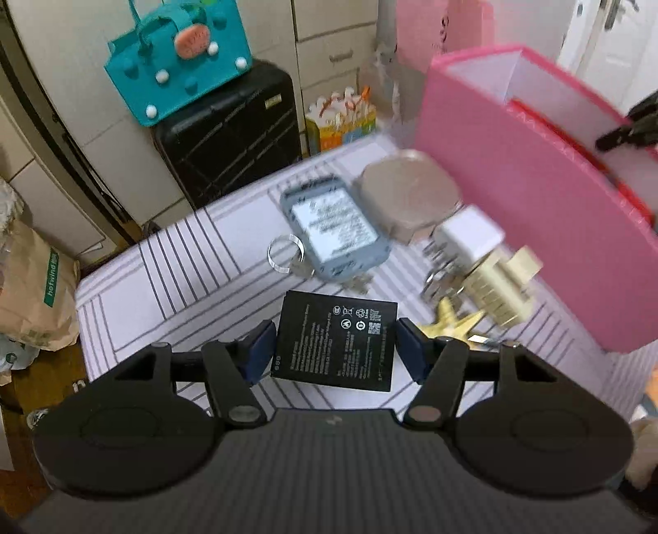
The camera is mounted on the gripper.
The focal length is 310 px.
estimated depth of the spot at pixel <163, 176> - 0.873 m.
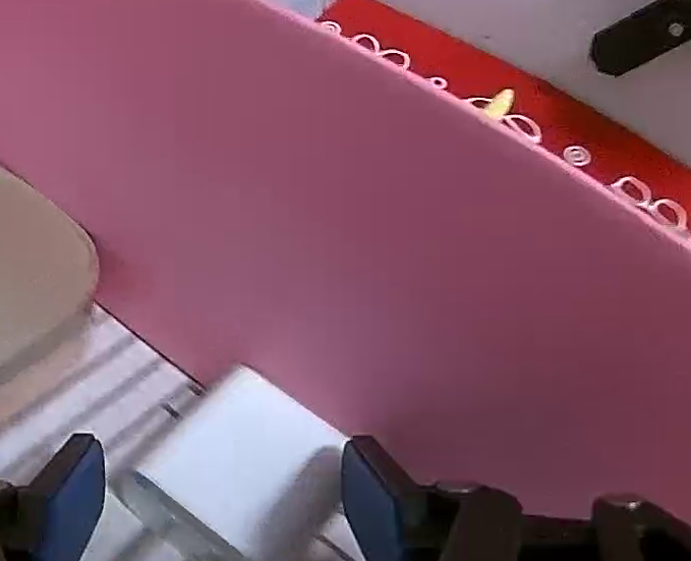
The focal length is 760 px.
estimated depth of the spot at pixel <57, 313> - 0.178 m.
